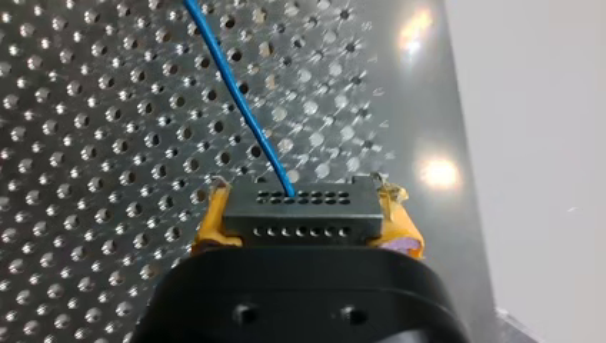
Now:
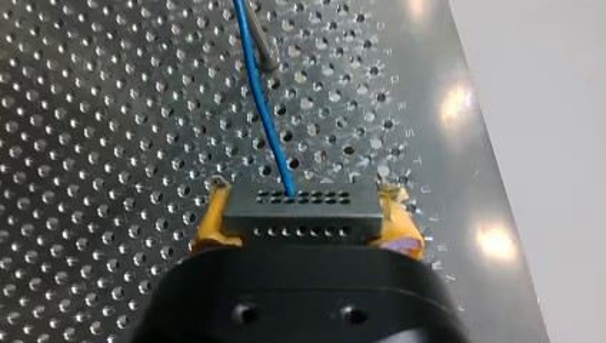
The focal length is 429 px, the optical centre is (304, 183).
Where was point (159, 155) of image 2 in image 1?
[75, 39]
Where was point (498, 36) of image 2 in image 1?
out of view
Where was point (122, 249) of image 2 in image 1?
[35, 147]
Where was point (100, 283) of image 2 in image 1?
[12, 185]
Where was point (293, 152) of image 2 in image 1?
[234, 44]
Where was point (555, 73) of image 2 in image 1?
out of view
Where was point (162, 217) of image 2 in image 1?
[81, 113]
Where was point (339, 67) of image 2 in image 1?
out of view
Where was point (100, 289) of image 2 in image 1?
[12, 191]
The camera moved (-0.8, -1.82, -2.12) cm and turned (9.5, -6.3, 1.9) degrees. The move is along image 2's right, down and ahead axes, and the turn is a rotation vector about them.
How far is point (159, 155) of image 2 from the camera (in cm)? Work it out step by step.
In image 1: (75, 39)
Lens distortion: small
Without the rotation = (75, 39) rotated by (-9.5, 6.3, -1.9) degrees = (137, 126)
Shift in y = 126 − 155 = -29 px
Pixels from centre = 126 − 183 = -57 px
Depth = (focal length × move down − pixels from centre × move ahead) / shift = (429 × (-1.82) − (-57) × (-2.12)) / (-29) = (-780.78 − 120.84) / (-29) = -901.62 / (-29) = 31.1 cm
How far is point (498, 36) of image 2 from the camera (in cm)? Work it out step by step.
In image 1: out of view, so can't triangulate
Depth ≈ 31.5 cm
